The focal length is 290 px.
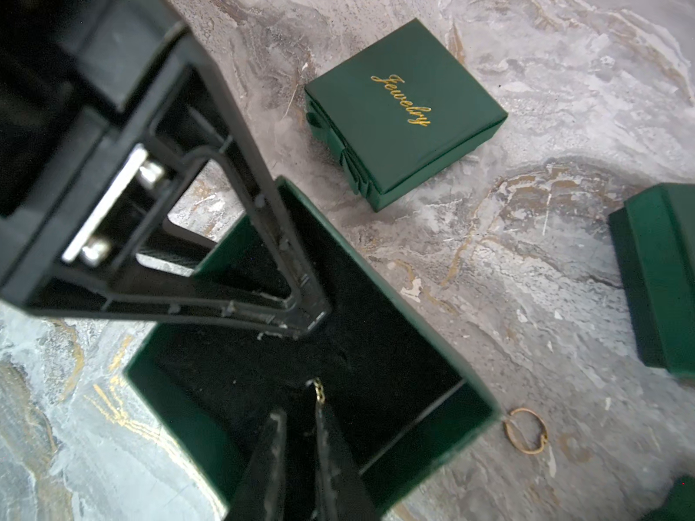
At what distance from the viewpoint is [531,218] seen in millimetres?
203

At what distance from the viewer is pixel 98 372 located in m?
0.162

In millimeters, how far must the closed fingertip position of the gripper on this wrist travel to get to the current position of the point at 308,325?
29

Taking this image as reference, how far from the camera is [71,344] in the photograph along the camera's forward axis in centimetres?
16.5

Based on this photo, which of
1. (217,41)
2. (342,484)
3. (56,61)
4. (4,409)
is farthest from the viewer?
(217,41)

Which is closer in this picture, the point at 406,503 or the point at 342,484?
the point at 342,484

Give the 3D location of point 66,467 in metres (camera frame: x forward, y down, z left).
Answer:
(0.149, 0.115, 0.166)

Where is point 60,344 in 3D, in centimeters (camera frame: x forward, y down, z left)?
(16.5, 5.2, 18.8)

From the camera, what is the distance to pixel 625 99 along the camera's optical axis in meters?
0.228

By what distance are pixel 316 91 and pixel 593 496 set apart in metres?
0.250

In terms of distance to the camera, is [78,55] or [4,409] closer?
[78,55]

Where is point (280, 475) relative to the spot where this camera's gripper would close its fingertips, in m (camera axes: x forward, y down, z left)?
(-0.029, -0.003, 0.001)

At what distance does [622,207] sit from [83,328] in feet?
1.107

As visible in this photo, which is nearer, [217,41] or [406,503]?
[406,503]

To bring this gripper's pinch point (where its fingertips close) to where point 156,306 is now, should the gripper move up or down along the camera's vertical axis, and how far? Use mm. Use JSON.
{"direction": "up", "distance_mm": 38}

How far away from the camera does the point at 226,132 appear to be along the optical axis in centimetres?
6.1

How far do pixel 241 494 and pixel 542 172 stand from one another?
0.770 feet

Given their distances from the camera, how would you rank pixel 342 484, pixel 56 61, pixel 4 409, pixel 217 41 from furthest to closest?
1. pixel 217 41
2. pixel 4 409
3. pixel 342 484
4. pixel 56 61

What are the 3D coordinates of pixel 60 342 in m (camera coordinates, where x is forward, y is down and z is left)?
(0.165, 0.051, 0.189)

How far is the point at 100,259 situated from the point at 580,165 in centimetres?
26.3

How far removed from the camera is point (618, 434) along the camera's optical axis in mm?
175

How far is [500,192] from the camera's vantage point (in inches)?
8.14

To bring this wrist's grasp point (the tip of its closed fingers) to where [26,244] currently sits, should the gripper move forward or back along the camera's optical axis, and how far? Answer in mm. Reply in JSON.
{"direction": "back", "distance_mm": 48}

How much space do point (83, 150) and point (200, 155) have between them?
2.1cm

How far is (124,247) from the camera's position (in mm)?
57

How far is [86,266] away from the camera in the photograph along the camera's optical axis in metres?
0.054

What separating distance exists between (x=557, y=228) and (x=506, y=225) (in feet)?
0.097
